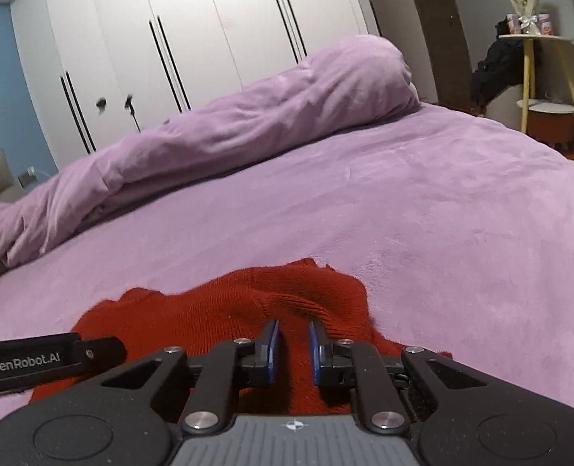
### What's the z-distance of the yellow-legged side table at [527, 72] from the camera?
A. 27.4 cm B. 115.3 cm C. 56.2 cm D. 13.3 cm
B

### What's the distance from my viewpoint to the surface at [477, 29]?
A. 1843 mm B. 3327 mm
A

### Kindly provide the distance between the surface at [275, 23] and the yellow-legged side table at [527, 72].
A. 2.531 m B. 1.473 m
B

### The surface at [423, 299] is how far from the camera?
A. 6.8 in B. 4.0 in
A

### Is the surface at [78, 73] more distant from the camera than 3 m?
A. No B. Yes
A

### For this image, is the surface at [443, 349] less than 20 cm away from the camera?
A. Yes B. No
A

